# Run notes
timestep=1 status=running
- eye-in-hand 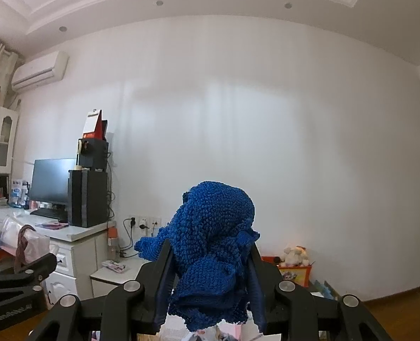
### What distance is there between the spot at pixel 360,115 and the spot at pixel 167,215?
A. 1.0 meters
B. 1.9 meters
B.

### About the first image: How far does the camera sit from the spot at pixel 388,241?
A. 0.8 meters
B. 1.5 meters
B.

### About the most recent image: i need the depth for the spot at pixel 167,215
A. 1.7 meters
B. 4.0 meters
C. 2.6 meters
A.

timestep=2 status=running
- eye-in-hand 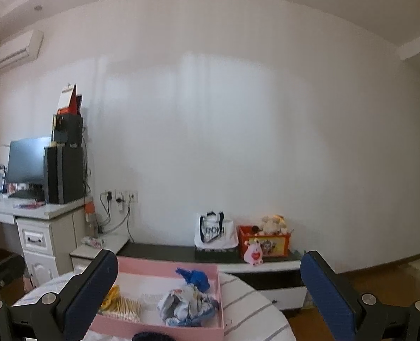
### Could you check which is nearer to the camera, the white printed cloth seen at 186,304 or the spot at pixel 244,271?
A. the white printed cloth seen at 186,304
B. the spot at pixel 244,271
A.

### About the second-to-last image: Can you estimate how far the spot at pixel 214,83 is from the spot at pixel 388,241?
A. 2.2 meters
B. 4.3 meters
A.

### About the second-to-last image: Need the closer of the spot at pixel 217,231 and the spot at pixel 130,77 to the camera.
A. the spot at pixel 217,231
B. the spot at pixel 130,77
A.

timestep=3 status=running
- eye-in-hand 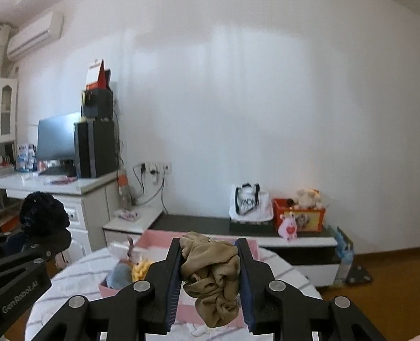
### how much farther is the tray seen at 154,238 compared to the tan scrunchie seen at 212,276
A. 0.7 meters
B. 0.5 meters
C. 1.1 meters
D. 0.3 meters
B.

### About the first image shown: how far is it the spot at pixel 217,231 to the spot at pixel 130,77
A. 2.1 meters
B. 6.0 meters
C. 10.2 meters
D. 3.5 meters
A.

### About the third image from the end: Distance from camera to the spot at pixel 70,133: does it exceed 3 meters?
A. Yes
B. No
B.

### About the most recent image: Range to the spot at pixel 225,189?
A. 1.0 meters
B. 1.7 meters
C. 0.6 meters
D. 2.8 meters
B.

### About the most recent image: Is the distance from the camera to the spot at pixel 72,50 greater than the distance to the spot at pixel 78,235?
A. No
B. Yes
B.

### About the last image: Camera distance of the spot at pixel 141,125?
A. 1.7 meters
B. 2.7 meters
A.

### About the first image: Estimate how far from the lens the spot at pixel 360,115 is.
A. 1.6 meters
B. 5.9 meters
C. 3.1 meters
A.

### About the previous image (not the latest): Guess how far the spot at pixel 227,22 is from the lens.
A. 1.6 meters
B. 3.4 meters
A.

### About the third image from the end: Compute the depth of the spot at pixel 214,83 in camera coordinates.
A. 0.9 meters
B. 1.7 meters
B.

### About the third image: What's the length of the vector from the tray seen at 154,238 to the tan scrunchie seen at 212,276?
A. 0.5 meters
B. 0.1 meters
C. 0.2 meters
A.

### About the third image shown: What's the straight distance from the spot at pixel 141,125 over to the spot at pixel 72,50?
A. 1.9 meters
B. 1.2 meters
B.

